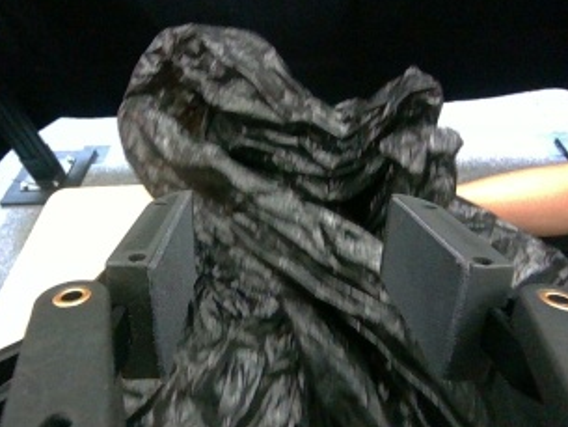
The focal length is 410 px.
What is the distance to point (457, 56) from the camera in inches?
49.40

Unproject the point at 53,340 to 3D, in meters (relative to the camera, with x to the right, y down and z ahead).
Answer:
(-0.035, 0.019, 0.059)

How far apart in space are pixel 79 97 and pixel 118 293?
160.3cm

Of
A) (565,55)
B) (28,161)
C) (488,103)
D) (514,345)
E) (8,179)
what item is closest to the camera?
(514,345)

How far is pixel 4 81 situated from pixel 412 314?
1.59 m

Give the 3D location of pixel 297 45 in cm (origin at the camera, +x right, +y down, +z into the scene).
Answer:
(3.8, -51.5, 124.4)

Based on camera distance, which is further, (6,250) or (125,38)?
(6,250)

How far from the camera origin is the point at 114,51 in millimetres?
1276

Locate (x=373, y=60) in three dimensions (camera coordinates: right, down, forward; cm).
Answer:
(27.4, -47.4, 127.3)

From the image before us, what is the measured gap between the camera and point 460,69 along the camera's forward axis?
1.29 meters

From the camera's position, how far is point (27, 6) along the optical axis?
46.11 inches

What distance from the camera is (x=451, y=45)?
1227 mm

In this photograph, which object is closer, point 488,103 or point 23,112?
point 23,112

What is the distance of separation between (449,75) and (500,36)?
163 mm

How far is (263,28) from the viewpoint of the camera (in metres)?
1.21

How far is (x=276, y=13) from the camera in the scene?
1.17 meters

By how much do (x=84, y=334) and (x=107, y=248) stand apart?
0.55m

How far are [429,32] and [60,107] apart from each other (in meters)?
1.31

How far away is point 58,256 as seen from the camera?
1.833ft

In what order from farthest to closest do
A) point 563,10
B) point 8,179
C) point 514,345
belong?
point 8,179
point 563,10
point 514,345

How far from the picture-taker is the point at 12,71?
1294 millimetres

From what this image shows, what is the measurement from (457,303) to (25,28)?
5.129ft

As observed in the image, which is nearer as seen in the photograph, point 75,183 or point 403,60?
point 403,60
